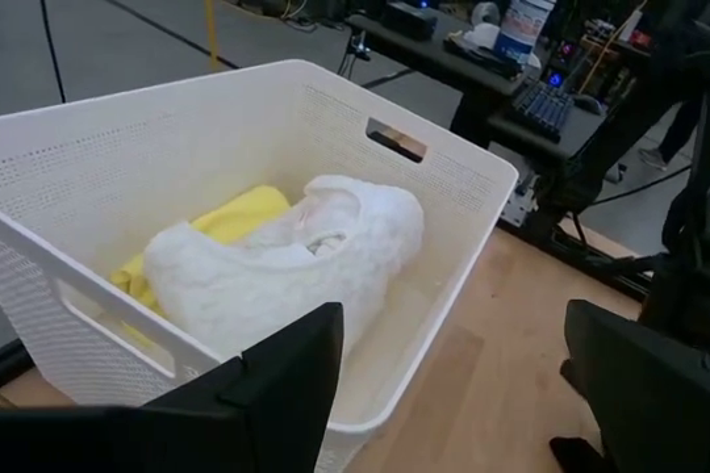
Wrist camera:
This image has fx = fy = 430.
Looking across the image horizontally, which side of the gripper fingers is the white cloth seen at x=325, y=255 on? Left
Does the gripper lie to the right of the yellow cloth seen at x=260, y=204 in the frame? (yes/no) Yes
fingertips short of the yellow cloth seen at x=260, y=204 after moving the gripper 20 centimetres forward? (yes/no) Yes
